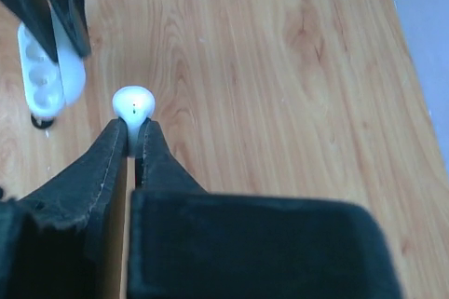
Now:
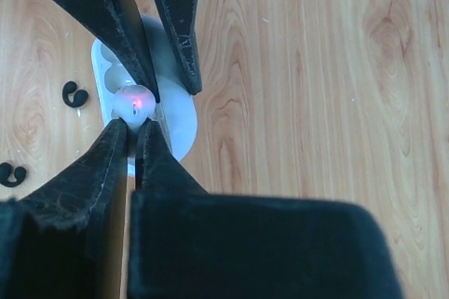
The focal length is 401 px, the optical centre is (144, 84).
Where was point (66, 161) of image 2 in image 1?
[39, 178]
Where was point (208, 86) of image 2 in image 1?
[158, 100]
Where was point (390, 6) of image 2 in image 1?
[303, 20]
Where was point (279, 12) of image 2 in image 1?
[213, 33]
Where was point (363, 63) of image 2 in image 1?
[287, 69]
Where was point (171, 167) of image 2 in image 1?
on the gripper
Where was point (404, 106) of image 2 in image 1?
[325, 101]
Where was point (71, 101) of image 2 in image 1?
[39, 124]
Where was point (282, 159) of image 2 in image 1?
[229, 157]
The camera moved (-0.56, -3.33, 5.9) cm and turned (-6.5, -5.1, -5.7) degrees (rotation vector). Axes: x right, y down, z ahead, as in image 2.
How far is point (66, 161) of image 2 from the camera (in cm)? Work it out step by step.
Match in image 1: (39, 178)
Lens distortion: small
With the camera's turn undone = (39, 178) rotated by (6.5, 5.1, 5.7) degrees = (72, 121)
Shift in y = 121 - 161 = -40 px
Pixels from centre = 121 - 84 = 37 px
Depth = (focal length × move down - pixels from centre × move ahead) / shift = (401 × (-3.33) - 37 × 5.9) / (-40) = (-1335.33 - 218.3) / (-40) = -1553.63 / (-40) = 38.8 cm
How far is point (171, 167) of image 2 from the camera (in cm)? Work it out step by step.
Match in image 1: it moves with the camera, so can't triangulate
Estimated depth ≈ 9.7 cm
